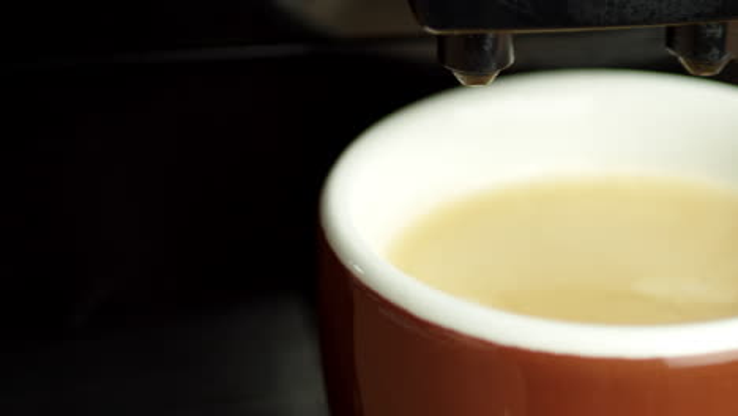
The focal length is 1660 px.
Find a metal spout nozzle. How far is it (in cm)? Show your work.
Position in the image: (477, 55)
Edge pixels: (439, 57), (513, 55)
Size in pixels = sqrt((513 - 439)^2 + (57 - 55)^2) = 74 px
True size ≈ 1.1 cm
Depth = focal length * true size / size in pixels = 1660 * 1.1 / 74 = 24.7 cm
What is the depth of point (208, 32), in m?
0.323
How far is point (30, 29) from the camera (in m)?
0.318
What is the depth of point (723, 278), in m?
0.296
